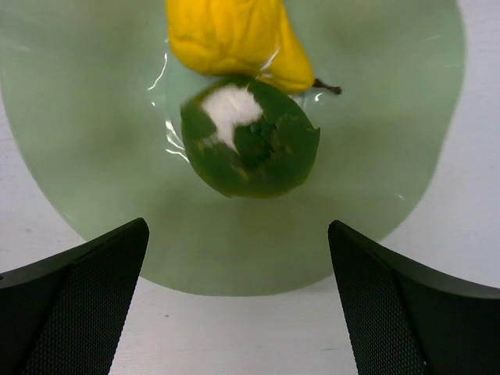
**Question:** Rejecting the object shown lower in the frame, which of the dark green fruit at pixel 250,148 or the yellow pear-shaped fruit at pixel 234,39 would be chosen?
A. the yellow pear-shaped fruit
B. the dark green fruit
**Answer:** A

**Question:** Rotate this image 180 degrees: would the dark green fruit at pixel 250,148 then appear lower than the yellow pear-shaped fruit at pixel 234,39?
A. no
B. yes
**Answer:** A

